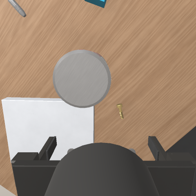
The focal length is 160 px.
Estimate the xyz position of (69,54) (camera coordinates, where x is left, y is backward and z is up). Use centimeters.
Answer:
(3.4, -19.1, 5.1)

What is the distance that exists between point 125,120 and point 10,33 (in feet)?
0.894

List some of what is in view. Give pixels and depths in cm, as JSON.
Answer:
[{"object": "bolt", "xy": [120, 110], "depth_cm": 31.4}, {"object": "can", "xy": [81, 78], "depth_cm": 19.7}, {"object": "box", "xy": [45, 123], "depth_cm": 31.2}, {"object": "plug", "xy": [17, 7], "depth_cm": 27.0}]

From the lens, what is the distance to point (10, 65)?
0.306 meters

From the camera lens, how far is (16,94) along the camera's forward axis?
32.0 centimetres

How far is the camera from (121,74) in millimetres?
304

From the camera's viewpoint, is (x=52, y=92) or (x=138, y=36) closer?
(x=138, y=36)

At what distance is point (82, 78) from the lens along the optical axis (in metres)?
0.197

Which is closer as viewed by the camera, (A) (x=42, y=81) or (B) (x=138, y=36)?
(B) (x=138, y=36)

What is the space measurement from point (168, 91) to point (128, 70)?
0.288 feet

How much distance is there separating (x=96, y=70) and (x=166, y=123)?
8.33 inches

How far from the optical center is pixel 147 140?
0.339 m

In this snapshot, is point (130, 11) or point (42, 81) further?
point (42, 81)

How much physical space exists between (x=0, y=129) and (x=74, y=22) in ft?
0.882

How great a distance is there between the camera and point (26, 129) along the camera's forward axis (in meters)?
0.317

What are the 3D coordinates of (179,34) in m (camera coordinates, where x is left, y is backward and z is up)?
(-0.142, -0.283, 0.110)

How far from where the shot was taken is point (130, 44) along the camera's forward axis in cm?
28.9

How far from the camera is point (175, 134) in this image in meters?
0.333
